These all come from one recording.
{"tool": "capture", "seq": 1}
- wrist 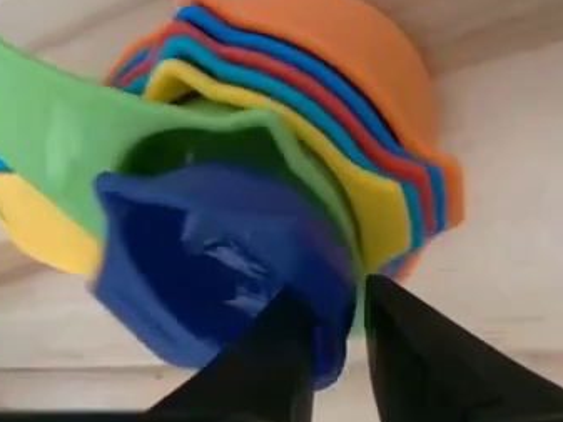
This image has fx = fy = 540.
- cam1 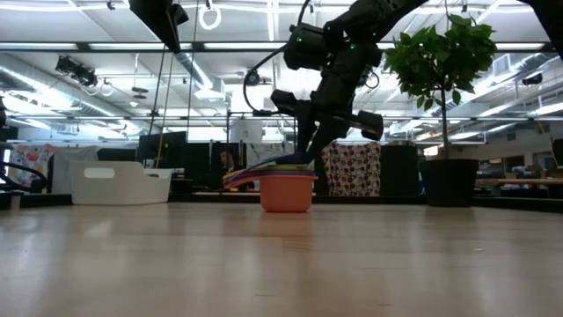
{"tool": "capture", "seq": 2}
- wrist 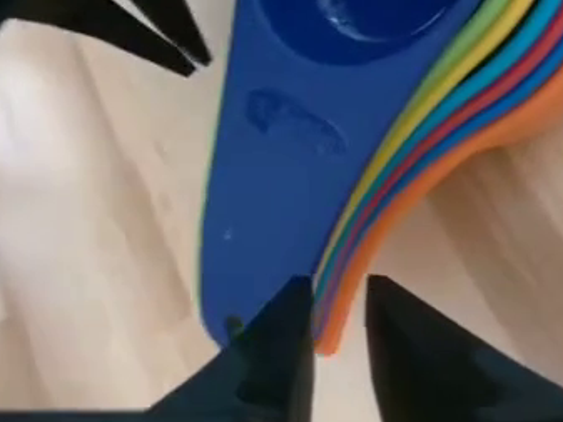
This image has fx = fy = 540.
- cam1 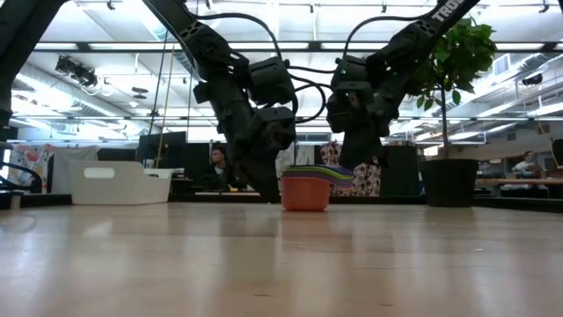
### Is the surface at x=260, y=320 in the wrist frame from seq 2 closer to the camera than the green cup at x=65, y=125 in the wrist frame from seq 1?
Yes

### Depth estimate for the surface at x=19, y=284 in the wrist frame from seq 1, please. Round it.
12 inches

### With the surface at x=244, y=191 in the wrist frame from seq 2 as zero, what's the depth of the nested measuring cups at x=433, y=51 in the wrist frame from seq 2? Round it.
-1 inch

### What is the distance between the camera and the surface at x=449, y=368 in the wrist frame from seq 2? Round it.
3 inches

